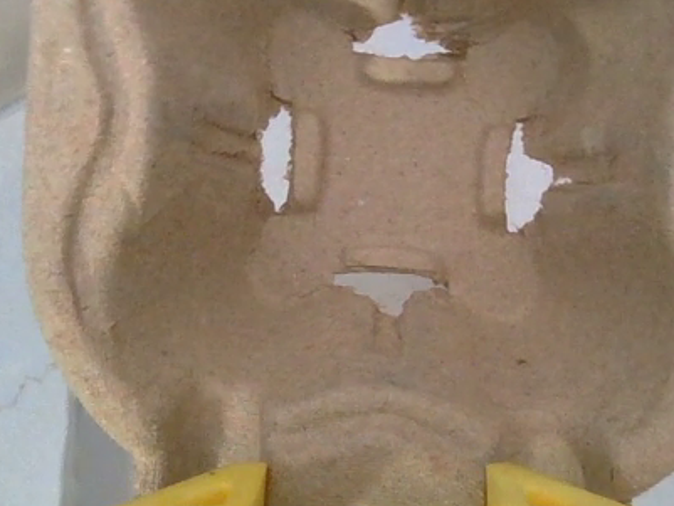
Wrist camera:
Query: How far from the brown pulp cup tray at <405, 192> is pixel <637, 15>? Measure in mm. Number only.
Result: 47
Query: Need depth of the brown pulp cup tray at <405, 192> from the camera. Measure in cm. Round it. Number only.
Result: 12
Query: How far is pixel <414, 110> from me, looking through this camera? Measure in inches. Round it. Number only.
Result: 5
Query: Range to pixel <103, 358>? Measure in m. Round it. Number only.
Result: 0.09
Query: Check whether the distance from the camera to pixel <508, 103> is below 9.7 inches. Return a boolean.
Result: true
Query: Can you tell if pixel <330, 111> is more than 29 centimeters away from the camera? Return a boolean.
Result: false
